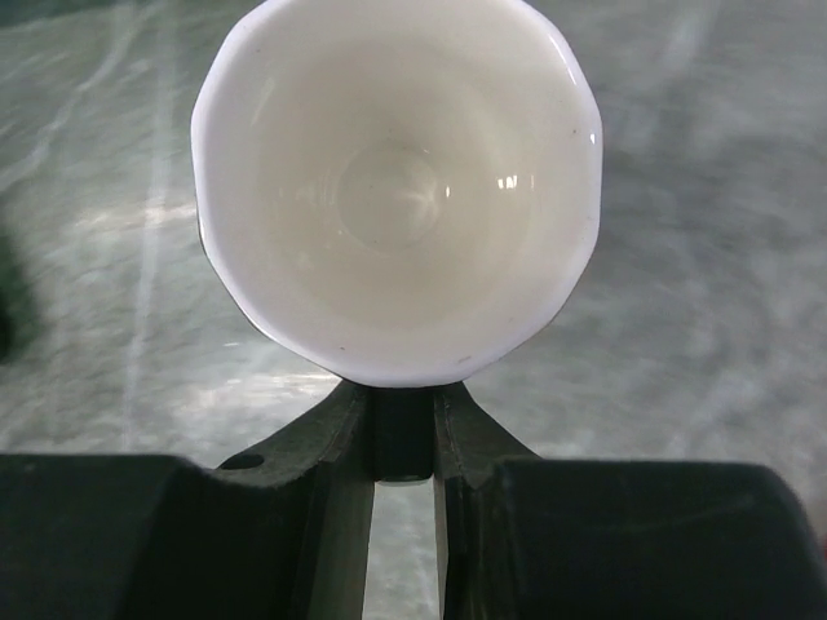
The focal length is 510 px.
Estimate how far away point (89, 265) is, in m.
0.251
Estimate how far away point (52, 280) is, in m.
0.254
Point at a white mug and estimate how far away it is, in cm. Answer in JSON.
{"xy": [397, 154], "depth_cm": 12.1}
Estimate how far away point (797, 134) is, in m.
0.226
